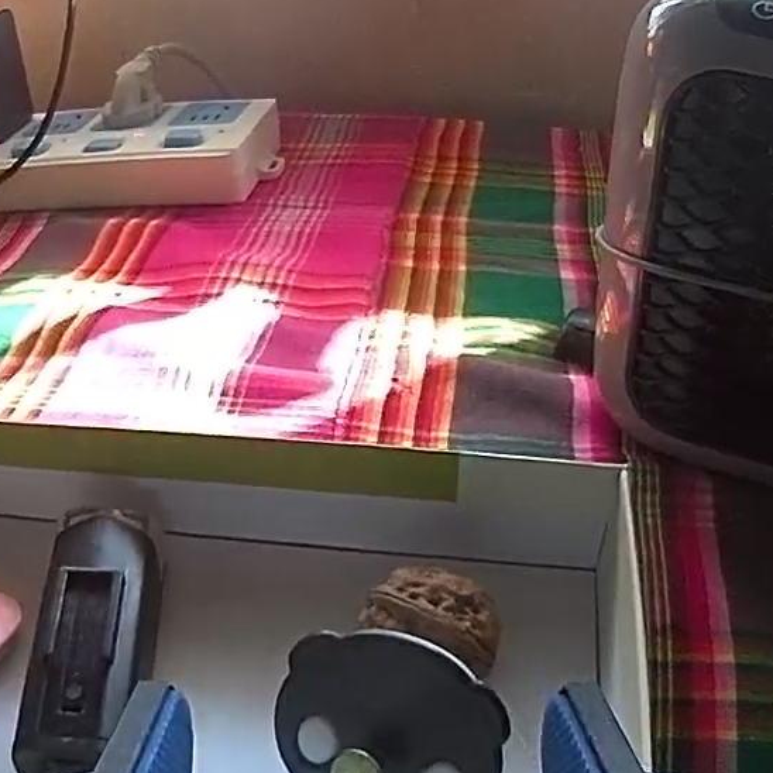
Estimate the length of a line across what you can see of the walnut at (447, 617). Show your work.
Physical size ≈ 2.8 cm
Opposite edges: (376, 587), (499, 639)
Size in the image = sqrt((499 - 376)^2 + (639 - 587)^2) = 134 px
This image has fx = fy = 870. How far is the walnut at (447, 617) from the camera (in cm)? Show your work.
Distance from the camera = focal length * physical size / size in the image = 870 * 2.8 / 134 = 18.2 cm
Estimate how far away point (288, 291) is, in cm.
31.3
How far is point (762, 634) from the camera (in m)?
0.195
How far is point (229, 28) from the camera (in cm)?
46.2
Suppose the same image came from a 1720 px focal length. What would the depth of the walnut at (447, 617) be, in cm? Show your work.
Distance from the camera = focal length * physical size / size in the image = 1720 * 2.8 / 134 = 35.9 cm
